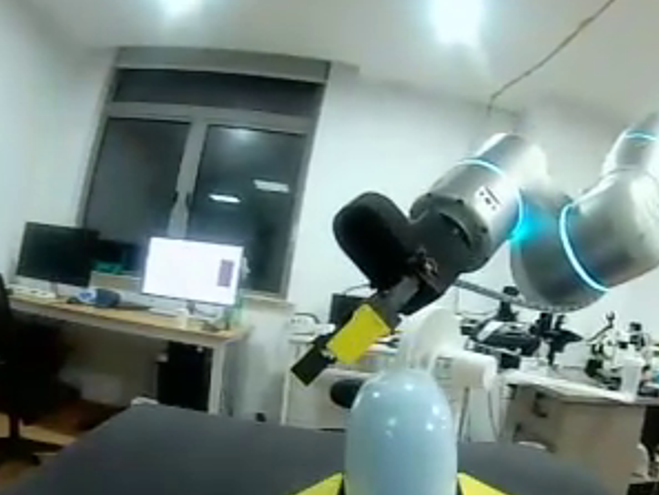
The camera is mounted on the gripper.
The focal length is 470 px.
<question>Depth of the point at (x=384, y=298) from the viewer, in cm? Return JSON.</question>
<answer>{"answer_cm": 32}</answer>
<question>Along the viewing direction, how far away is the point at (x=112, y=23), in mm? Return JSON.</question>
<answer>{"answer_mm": 2563}</answer>
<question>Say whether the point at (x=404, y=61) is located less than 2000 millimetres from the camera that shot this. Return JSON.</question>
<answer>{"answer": false}</answer>
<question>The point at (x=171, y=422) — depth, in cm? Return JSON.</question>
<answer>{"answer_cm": 62}</answer>
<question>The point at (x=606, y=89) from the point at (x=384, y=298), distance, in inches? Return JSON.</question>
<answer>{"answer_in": 107}</answer>
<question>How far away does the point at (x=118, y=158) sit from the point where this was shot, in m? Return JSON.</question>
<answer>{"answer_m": 3.04}</answer>
